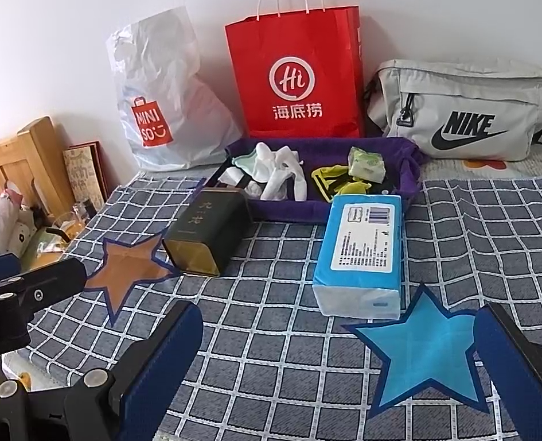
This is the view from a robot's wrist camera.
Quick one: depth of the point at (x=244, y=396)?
12.9in
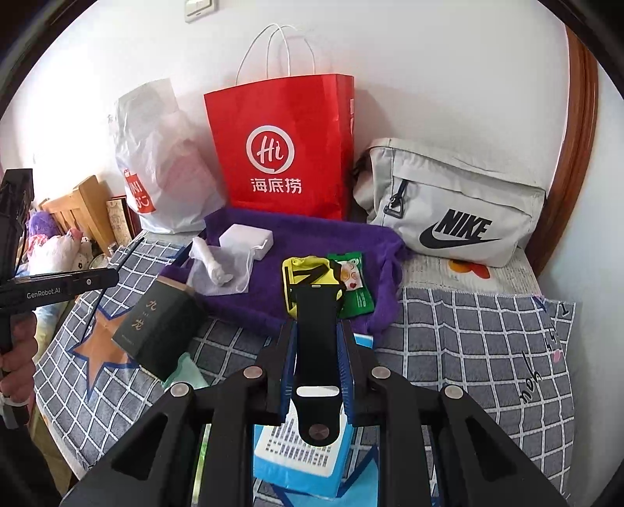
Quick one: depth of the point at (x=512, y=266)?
14.1in
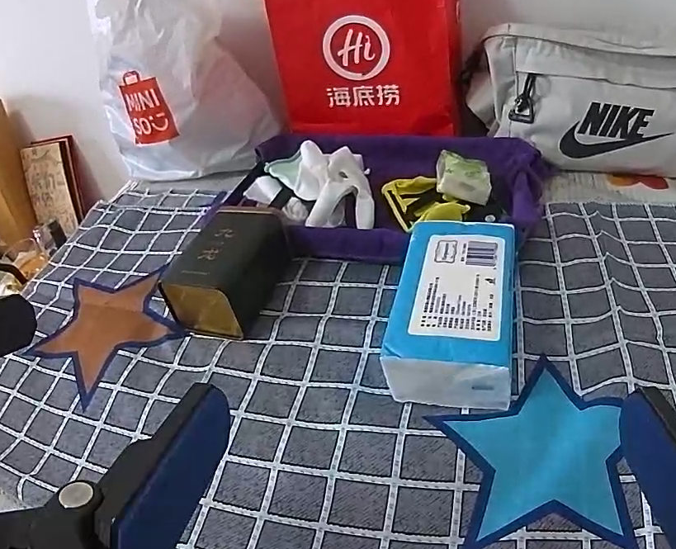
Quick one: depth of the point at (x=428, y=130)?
24.8in
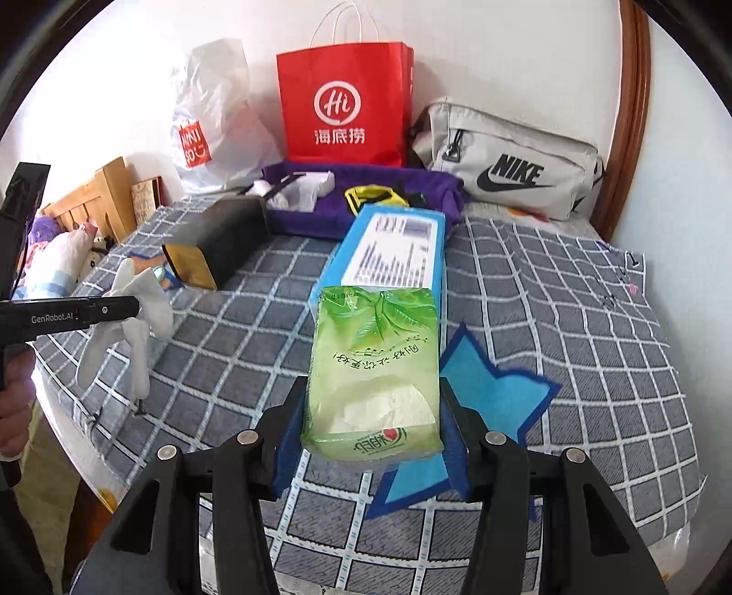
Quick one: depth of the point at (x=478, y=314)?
10.1in
